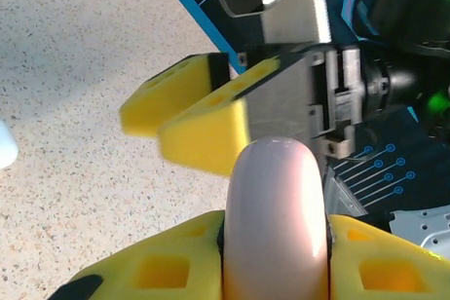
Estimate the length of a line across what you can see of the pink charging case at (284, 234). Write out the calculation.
Actual size ≈ 1.9 cm
Edge pixels: (224, 234), (326, 234)
Apparent size = 326 − 224 = 102 px
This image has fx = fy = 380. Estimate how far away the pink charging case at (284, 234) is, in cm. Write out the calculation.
Distance from the camera = focal length × actual size ÷ apparent size = 380 × 1.9 ÷ 102 = 7.1 cm
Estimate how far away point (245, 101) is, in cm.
14.9
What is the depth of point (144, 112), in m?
0.209
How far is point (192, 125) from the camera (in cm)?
15.0
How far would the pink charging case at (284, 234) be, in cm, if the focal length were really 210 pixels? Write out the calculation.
Distance from the camera = focal length × actual size ÷ apparent size = 210 × 1.9 ÷ 102 = 3.9 cm
